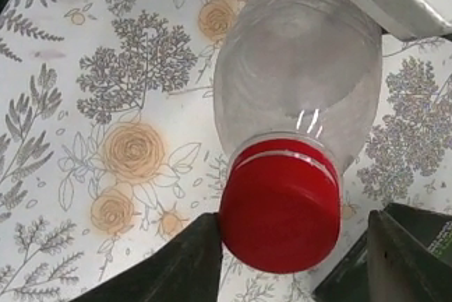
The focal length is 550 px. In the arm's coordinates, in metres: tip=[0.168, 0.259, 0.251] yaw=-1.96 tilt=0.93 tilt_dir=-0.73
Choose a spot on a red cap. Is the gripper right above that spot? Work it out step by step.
Red cap: at (281, 207)
Where the gripper would land: (293, 224)
Offset right in the image ≈ -0.009 m
Offset up in the image ≈ 0.007 m
Image right, in the arm's axes = (cos(yaw), sin(yaw)) = (cos(-1.96), sin(-1.96)) = (-0.379, -0.925)
Image up, in the arm's axes = (-sin(yaw), cos(yaw)) = (0.925, -0.379)
Move = offset right * image right + offset up * image up = -0.009 * (-0.379, -0.925) + 0.007 * (0.925, -0.379) = (0.010, 0.006) m
Target = tip + move = (0.168, 0.259) + (0.010, 0.006) = (0.178, 0.265) m
Length of the move = sqrt(0.010^2 + 0.006^2) = 0.012 m
Lined up (within 0.02 m)? 0.012 < 0.02, so yes
